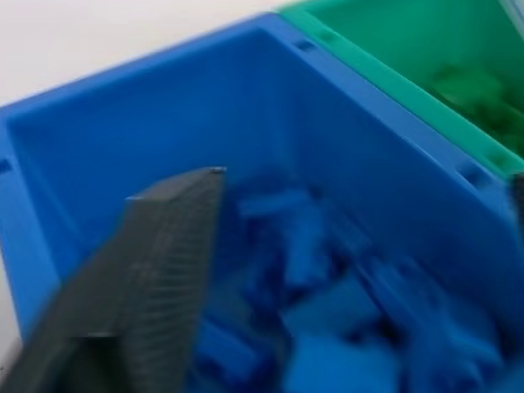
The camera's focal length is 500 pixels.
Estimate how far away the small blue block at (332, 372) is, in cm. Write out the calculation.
True size ≈ 3.4 cm
Endpoints: (291, 361), (399, 391)
Apparent size = √((399 - 291)² + (391 - 361)²) = 112 px
Depth = focal length · true size / apparent size = 500 · 3.4 / 112 = 15.2 cm
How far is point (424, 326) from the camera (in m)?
0.16
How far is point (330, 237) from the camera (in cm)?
20.2
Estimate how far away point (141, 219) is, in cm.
7.4
